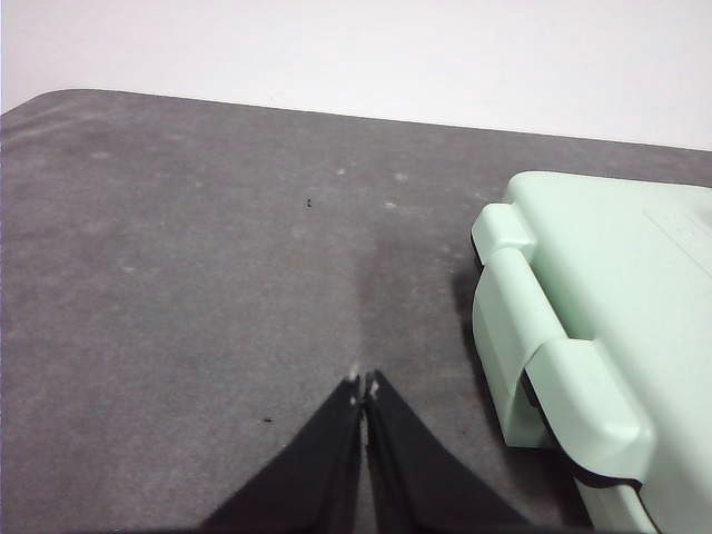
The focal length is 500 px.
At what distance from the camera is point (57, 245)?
0.357 metres

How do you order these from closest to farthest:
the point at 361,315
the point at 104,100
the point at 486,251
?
1. the point at 486,251
2. the point at 361,315
3. the point at 104,100

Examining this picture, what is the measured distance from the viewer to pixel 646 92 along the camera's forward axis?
69.3 centimetres

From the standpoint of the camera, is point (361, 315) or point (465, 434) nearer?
point (465, 434)

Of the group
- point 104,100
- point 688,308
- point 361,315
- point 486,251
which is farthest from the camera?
point 104,100

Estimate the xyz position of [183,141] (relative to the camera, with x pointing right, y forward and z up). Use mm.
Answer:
(-193, 540, 134)

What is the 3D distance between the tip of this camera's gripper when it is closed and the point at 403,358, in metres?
0.180

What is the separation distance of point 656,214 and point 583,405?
0.563ft

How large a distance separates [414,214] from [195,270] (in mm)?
204

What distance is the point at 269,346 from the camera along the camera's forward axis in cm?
29.5

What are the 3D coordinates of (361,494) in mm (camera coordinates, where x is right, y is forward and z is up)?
(-2, 226, -101)

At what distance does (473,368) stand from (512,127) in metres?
0.507

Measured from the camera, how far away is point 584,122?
0.713m

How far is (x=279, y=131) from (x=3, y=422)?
439 mm

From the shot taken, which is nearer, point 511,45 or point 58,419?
point 58,419

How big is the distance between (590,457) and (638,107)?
67.4 centimetres

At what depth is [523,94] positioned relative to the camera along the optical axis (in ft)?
2.254

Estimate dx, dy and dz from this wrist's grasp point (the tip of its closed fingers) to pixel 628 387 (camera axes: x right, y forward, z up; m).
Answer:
(0.093, 0.059, -0.013)

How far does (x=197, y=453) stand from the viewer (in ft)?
0.766

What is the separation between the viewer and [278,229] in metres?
0.409

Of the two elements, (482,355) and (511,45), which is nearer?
(482,355)

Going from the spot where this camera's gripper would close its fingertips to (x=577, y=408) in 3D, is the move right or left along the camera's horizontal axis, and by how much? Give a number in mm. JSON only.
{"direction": "right", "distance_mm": 75}

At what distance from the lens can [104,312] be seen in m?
0.304

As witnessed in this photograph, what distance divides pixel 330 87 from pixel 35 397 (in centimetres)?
53.4

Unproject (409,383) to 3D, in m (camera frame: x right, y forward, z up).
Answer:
(0.026, 0.284, -0.065)

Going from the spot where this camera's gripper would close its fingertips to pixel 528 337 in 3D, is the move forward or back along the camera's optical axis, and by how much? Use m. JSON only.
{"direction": "forward", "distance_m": 0.094}

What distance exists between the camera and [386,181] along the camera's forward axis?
51.6 centimetres
